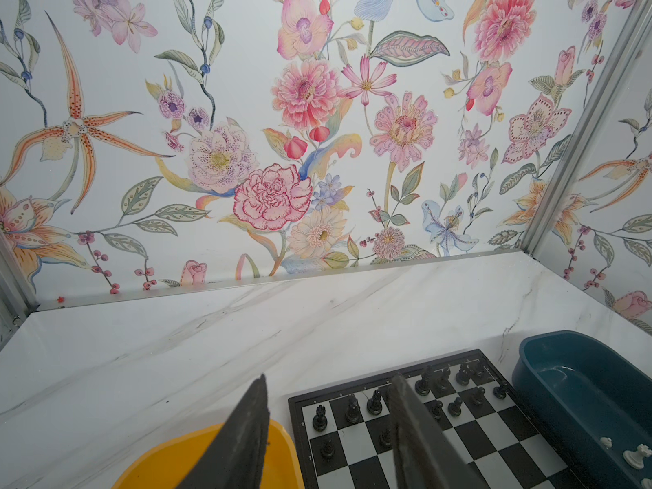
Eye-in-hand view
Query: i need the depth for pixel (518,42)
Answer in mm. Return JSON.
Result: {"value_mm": 541}
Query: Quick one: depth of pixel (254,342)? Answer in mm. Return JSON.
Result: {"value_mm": 457}
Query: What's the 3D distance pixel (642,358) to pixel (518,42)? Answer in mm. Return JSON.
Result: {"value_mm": 605}
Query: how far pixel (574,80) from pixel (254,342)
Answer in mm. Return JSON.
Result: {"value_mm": 865}
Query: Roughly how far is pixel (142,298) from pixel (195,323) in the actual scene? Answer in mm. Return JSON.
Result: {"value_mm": 125}
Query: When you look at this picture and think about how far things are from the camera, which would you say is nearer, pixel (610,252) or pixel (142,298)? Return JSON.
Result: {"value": "pixel (142,298)"}
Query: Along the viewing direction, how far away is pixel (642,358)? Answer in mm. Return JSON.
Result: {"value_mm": 490}
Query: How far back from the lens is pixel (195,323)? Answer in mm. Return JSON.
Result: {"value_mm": 479}
